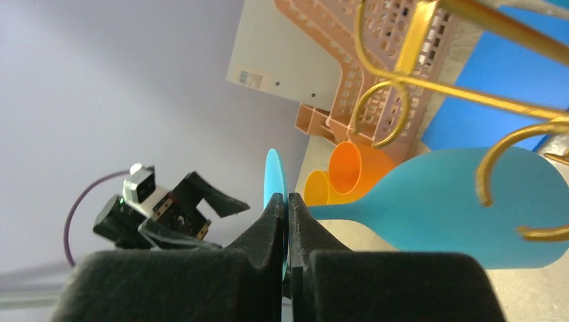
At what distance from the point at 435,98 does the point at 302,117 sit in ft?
1.207

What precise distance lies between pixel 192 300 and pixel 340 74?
65.3 centimetres

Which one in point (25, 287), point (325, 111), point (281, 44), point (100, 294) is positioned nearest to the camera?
point (100, 294)

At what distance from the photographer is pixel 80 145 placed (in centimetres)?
71.2

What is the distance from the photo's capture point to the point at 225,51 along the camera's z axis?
75.1cm

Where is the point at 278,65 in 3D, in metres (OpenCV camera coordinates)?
(-0.024, -0.213, 0.617)

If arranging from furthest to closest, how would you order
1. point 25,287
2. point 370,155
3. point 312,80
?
1. point 25,287
2. point 312,80
3. point 370,155

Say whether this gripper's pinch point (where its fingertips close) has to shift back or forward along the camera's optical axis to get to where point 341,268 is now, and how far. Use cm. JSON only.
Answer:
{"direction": "back", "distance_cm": 11.7}

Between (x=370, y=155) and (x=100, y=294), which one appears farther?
(x=370, y=155)

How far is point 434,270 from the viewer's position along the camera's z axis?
3.3 centimetres

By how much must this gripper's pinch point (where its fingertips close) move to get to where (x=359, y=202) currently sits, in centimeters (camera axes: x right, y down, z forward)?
(4.3, 0.7, 2.4)

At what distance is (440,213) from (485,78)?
365mm

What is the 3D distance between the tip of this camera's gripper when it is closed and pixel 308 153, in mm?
751

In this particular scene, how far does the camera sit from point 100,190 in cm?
76.2

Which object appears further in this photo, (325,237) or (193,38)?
(193,38)

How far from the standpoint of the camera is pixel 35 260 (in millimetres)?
768

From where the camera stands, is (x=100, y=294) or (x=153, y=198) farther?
(x=153, y=198)

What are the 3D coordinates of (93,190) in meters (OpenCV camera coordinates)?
(-0.515, 0.066, 0.757)

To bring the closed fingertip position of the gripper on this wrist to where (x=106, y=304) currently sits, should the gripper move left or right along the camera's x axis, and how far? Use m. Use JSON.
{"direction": "left", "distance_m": 0.018}

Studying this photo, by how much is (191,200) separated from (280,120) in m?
0.436

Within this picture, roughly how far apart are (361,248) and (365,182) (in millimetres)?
271

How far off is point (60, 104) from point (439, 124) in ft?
2.658

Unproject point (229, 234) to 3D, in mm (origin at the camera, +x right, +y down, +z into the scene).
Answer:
(-200, 226, 959)

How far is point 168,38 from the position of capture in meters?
0.696

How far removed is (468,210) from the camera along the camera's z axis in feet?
0.511

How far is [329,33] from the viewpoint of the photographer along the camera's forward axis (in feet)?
1.607

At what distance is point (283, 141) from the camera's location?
2.949 feet
